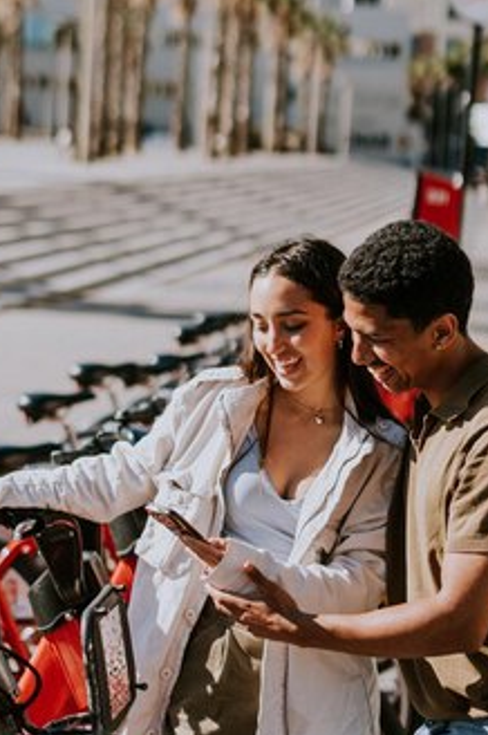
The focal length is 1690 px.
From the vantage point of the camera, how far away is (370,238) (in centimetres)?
288

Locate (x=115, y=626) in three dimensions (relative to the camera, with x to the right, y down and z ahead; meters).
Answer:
(-0.23, 0.46, 3.04)

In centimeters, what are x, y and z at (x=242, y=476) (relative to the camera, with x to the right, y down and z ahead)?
(0, 21, 335)

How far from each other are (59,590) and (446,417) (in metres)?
1.38

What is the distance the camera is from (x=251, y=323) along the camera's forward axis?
3.45m

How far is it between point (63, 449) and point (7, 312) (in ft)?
49.6

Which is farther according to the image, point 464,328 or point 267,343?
point 267,343

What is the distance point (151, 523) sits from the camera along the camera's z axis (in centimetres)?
350

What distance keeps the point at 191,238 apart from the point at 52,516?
101 feet

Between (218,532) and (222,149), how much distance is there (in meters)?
75.5

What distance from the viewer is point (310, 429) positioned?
3405mm

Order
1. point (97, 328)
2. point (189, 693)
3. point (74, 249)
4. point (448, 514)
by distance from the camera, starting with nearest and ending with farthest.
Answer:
point (448, 514) → point (189, 693) → point (97, 328) → point (74, 249)

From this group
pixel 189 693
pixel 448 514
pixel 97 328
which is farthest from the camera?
pixel 97 328

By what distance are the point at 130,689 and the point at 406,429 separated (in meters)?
0.73

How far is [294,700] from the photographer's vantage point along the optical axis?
317 centimetres

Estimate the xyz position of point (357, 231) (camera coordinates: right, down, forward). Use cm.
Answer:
(292, -350, 4362)

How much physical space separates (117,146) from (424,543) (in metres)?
67.5

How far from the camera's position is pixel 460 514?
105 inches

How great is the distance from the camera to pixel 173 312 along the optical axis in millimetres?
21081

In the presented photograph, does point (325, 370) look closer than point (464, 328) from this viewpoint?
No

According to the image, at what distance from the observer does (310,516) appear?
3.20 meters

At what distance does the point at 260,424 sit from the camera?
3441 mm
